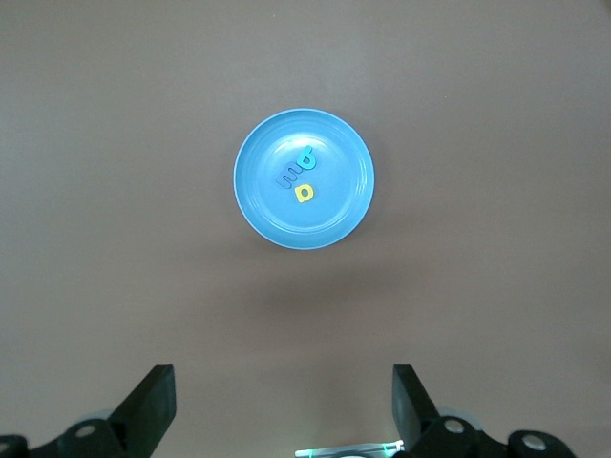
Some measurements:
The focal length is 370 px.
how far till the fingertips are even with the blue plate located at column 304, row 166 around 38 cm
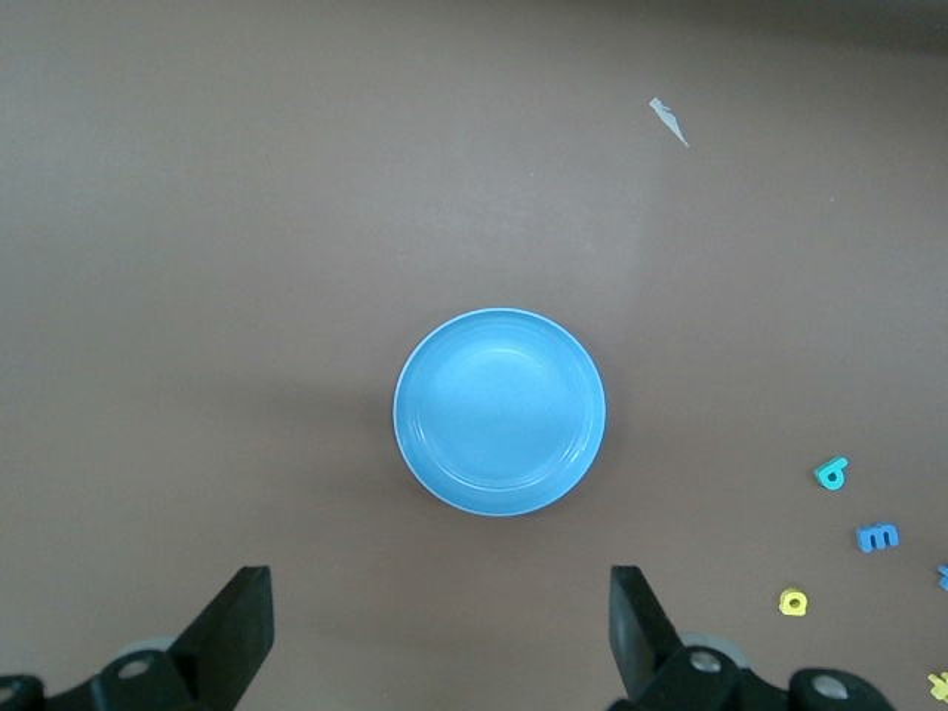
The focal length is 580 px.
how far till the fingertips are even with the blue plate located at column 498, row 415 around 39 cm
